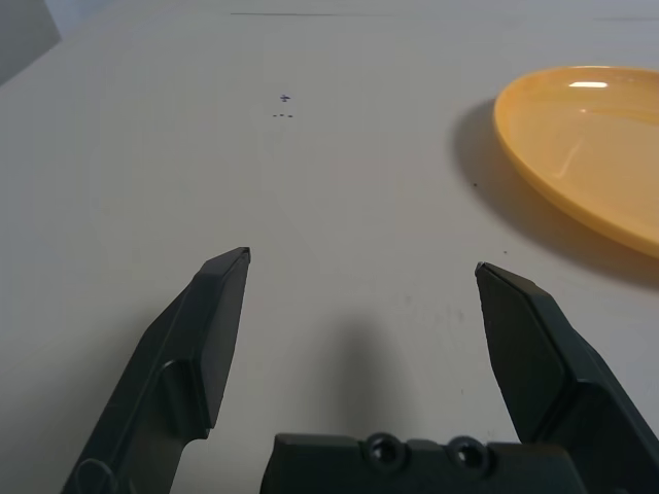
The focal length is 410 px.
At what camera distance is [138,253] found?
210 mm

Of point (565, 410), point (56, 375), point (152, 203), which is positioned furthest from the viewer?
point (152, 203)

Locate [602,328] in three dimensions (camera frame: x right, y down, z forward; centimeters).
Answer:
(12.0, 3.5, 17.6)

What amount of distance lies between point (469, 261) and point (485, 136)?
0.375 ft

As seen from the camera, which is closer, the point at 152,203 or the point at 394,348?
the point at 394,348

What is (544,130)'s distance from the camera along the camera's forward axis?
0.881ft

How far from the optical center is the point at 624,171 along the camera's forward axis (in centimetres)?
24.0

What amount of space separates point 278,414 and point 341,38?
35.5cm

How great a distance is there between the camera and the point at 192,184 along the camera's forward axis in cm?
24.6

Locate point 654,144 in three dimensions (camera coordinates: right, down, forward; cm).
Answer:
(20.8, -6.7, 25.8)

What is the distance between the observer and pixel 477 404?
15.5 centimetres

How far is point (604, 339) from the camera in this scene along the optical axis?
0.568 ft

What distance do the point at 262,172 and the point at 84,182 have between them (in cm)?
11.0

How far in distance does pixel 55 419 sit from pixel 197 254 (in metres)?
0.091

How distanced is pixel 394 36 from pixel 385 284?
0.973ft

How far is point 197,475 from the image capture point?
141 mm

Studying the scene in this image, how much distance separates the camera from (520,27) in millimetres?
394

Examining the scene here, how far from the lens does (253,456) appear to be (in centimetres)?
14.5

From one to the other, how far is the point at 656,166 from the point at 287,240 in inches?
8.92

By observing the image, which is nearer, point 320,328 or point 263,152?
point 320,328

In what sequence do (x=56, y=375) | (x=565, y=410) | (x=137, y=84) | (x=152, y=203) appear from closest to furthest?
(x=565, y=410)
(x=56, y=375)
(x=152, y=203)
(x=137, y=84)

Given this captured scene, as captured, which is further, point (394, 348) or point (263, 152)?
point (263, 152)

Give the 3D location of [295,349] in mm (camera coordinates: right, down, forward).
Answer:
(-15, 43, 173)
